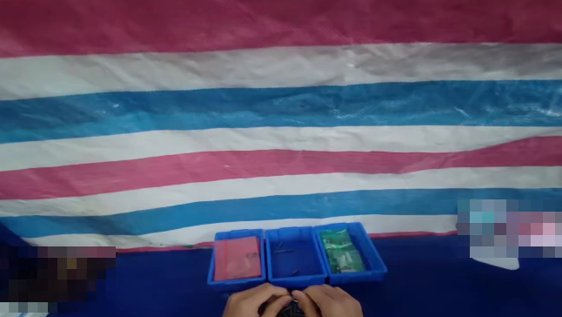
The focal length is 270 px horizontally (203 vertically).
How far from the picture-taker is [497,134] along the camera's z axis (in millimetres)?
411

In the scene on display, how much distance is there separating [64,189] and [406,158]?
1.888ft

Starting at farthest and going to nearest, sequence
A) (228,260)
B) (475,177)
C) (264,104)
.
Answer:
1. (475,177)
2. (228,260)
3. (264,104)

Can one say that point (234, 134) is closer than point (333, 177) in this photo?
Yes

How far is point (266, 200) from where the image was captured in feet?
1.722

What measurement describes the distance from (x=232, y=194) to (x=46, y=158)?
0.300m

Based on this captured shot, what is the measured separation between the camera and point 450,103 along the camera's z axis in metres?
0.401

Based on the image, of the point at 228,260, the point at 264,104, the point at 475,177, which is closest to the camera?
the point at 264,104

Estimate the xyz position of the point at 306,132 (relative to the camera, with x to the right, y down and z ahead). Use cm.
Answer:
(3.9, -5.0, 43.2)

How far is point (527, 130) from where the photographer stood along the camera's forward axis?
40.8 centimetres

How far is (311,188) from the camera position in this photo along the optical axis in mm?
509

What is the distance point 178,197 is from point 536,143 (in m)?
0.612

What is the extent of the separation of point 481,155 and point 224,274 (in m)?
0.511

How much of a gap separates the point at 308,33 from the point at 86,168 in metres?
0.417

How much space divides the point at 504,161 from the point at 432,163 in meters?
0.132

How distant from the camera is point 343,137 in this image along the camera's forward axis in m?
0.432

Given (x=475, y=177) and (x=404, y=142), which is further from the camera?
(x=475, y=177)

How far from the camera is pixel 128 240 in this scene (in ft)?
1.744

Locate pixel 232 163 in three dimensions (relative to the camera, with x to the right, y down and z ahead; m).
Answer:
(-0.087, 0.013, 0.487)

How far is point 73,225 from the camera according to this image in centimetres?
48.9

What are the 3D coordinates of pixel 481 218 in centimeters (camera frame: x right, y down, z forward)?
(34.3, 13.5, 45.4)

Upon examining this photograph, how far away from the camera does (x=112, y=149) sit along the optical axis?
44.2cm

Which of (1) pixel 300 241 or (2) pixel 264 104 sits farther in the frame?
(1) pixel 300 241
